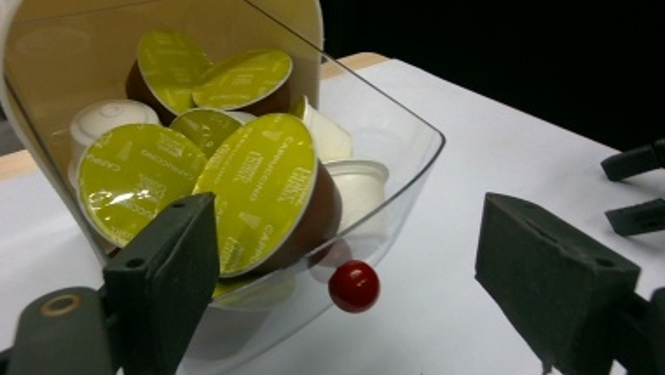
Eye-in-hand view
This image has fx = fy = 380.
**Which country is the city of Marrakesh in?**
Marrakesh is in Morocco.

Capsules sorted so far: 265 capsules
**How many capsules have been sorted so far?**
So far, 265 capsules have been sorted.

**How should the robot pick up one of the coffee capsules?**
Grip it gently around its sides so that the thin foil lid isn't pierced and the cup isn't crushed.

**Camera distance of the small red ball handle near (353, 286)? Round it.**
About 0.12 m from the camera.

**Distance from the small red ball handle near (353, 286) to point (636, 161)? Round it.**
0.36 m

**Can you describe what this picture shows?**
A clear-fronted container full of coffee capsules stands on a white surface, with dark gripper fingers reaching in from the edges of the view.

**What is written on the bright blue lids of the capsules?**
The lids are yellow-green rather than blue, and they have the word cappuccino printed on them.

